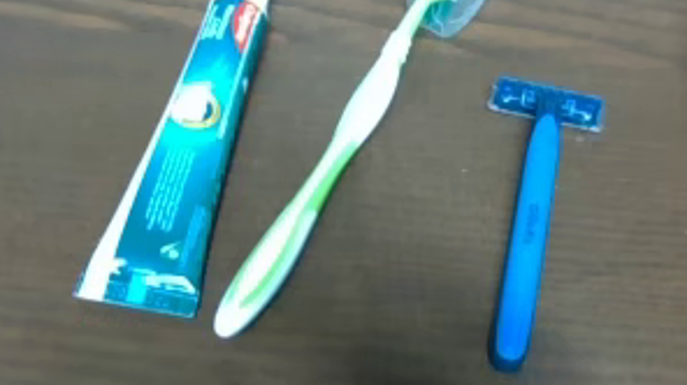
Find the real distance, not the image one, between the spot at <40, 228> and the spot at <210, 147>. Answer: About 58 mm apart.
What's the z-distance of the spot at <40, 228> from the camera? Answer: Its depth is about 251 mm.
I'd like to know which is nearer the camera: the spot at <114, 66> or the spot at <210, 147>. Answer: The closer one is the spot at <210, 147>.
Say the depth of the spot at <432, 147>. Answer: I'd estimate 272 mm.
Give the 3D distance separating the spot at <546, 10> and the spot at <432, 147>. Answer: ~96 mm
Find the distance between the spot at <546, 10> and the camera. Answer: 320 mm.
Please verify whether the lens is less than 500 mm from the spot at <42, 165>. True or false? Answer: True.
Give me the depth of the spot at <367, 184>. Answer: Maybe 261 mm.
